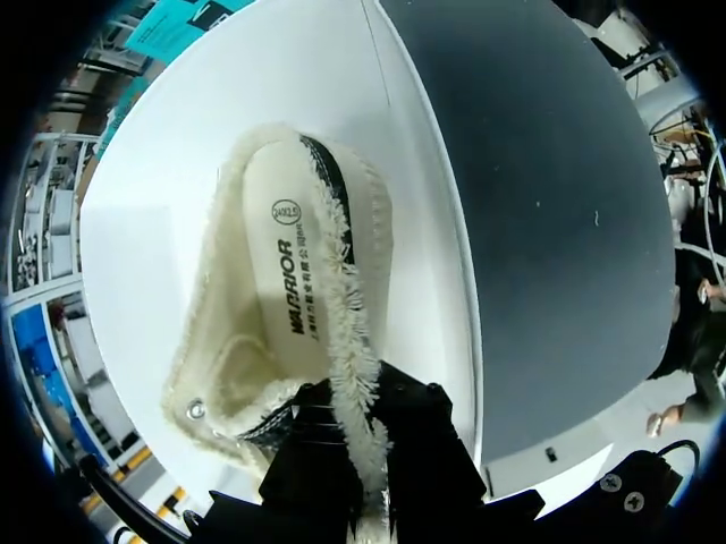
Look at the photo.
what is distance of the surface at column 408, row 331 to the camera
Depth: 19 centimeters.

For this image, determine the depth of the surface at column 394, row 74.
The depth is 16 centimeters.

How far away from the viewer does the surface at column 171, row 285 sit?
It's roughly 22 centimeters from the lens.

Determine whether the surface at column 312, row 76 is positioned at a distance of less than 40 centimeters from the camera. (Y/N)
Y

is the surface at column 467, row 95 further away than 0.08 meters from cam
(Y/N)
Y

